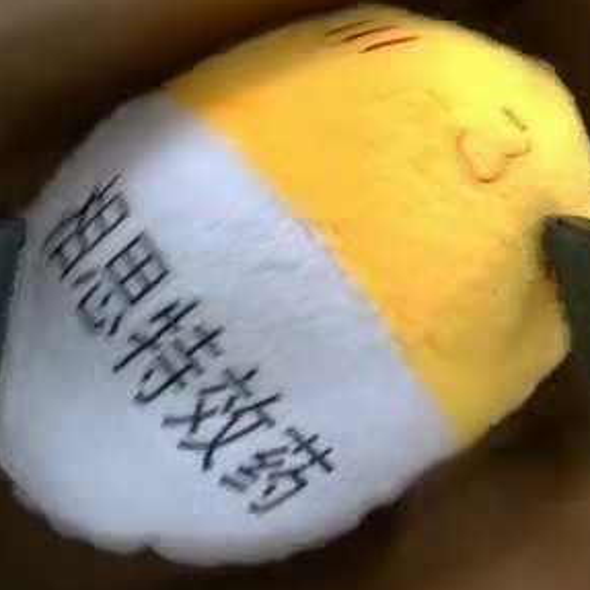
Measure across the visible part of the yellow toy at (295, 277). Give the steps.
Actual size ≈ 9.0 cm
Edge pixels: (7, 470), (568, 96)
Apparent size = √((568 − 7)² + (470 − 96)²) = 674 px
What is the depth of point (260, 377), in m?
0.096
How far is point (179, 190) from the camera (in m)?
0.093
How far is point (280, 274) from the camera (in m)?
0.095
